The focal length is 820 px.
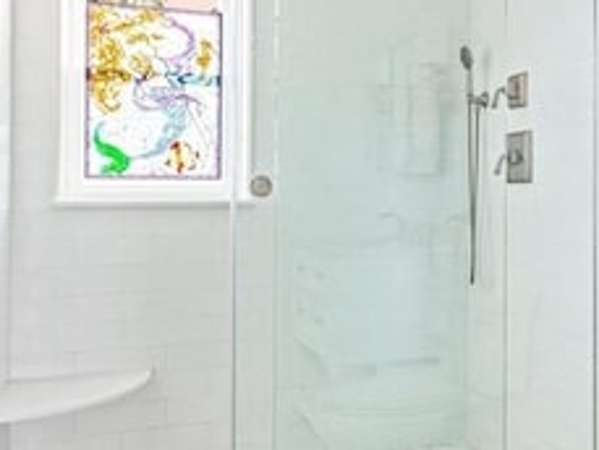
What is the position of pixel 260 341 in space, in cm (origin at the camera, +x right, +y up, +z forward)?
(-10, -33, 245)

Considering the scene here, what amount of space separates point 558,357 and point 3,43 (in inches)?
84.6

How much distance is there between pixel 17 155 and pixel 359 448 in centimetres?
168

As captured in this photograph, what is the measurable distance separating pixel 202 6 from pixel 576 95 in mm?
1646

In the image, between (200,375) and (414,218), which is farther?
(200,375)

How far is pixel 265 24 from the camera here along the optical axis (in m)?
2.32

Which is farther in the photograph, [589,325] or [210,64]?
[210,64]

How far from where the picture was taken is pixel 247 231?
239 cm

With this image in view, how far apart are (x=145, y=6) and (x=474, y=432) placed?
6.91 ft

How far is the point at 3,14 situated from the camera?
2973 mm

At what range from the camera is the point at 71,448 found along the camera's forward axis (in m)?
3.28

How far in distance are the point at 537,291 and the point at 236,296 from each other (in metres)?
1.04

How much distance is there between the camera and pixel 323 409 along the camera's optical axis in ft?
7.93

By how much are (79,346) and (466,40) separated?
1.84 m

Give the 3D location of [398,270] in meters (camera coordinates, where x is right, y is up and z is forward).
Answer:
(0.31, -0.14, 2.47)

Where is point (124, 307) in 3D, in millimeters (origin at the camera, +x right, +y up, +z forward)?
(-643, -310, 3315)

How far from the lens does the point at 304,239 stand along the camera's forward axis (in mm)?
2377

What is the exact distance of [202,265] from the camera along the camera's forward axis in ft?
11.1

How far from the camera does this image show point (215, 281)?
11.1ft

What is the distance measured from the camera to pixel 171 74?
3485 millimetres
